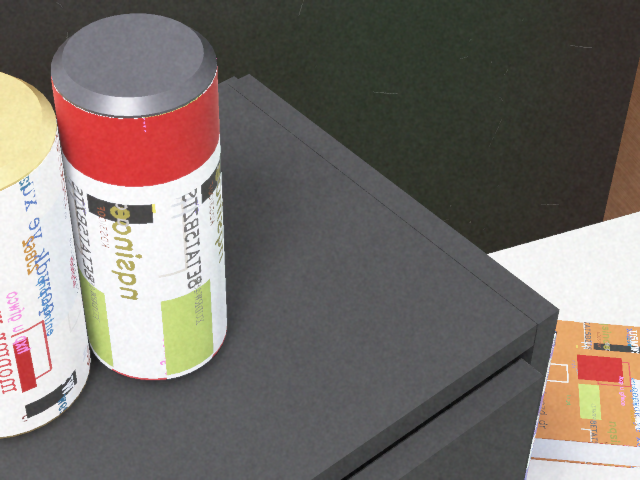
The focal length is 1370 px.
Q1. depth from camera for the can at 144,191
A rough figure will do.
A1. 17 inches

Q2. Could a parallel gripper set to 3.5 inches close around the can at 144,191? Reply YES or NO.
A2. YES

